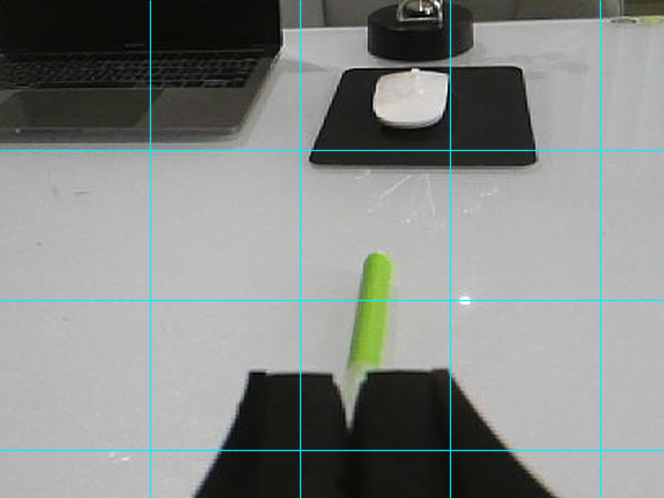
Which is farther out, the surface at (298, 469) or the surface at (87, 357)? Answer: Probably the surface at (87, 357).
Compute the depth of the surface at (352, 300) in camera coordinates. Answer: Somewhere near 433mm.
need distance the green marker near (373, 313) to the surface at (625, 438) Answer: About 128mm, straight-line.
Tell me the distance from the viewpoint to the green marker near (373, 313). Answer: It's about 400mm away.
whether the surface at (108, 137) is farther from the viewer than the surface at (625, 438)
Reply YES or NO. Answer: YES.
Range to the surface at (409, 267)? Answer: 456mm from the camera.
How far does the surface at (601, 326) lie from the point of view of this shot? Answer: I'd say 401mm.
